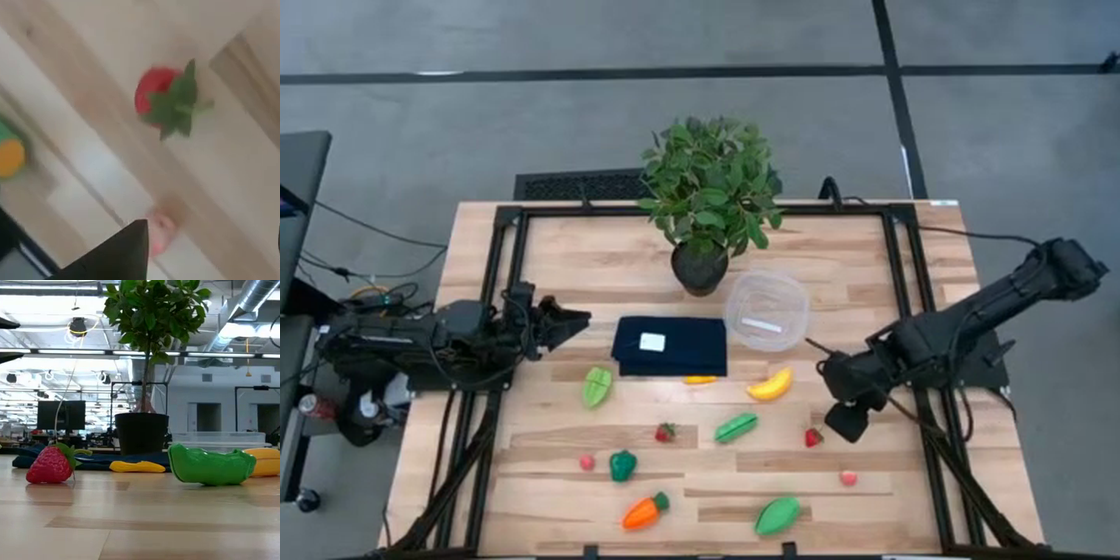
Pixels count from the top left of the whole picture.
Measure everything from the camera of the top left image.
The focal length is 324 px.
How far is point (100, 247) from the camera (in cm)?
8.2
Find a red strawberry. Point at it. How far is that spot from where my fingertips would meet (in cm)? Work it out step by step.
Where the fingertips would meet: pixel (215, 231), depth ≈ 10.9 cm
Red strawberry: pixel (166, 99), depth ≈ 16.5 cm
Ahead = object depth - fingertip depth = 16.5 - 10.9 = 5.6 cm
Right of the fingertips ≈ -2.0 cm
Down from the fingertips ≈ -5.8 cm
Straight-line distance = sqrt(ahead^2 + right^2 + down^2) = sqrt(5.6^2 + (-2.0)^2 + (-5.8)^2) = 8.3 cm
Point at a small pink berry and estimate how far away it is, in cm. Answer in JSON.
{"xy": [159, 234], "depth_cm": 23.2}
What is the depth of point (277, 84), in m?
0.168
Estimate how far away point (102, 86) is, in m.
0.204
